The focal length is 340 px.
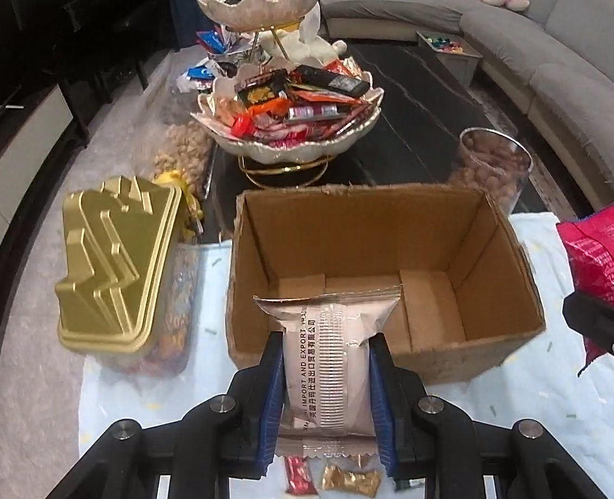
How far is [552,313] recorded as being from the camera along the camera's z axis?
1.163 ft

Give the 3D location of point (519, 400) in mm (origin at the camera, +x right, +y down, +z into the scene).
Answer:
(243, 174, 298)

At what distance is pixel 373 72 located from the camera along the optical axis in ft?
2.45

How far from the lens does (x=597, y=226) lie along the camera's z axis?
11.0cm

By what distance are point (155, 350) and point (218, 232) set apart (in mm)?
206

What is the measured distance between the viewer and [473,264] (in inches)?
12.78

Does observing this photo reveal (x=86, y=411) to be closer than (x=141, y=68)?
Yes

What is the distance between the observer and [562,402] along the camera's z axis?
0.29 m

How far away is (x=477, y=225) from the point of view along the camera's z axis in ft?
1.01

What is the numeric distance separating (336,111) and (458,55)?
53.82 inches

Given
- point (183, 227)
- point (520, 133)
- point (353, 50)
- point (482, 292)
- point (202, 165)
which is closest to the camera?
point (482, 292)

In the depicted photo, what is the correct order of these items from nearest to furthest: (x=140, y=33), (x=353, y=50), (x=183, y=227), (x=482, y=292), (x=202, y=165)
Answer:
1. (x=482, y=292)
2. (x=183, y=227)
3. (x=202, y=165)
4. (x=353, y=50)
5. (x=140, y=33)

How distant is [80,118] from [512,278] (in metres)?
1.81

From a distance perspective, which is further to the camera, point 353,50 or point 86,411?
point 353,50

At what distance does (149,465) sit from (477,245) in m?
0.34

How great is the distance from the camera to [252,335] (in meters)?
0.27

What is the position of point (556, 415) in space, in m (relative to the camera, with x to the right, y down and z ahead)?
(0.295, 0.198, 0.278)

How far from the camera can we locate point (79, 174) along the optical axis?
1.27 m

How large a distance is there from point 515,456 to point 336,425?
0.190 feet

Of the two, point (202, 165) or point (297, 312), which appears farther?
point (202, 165)

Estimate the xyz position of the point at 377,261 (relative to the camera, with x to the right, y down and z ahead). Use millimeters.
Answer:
(80, 13, 373)

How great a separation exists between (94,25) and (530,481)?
1949 mm

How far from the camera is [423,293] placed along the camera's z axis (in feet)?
1.24
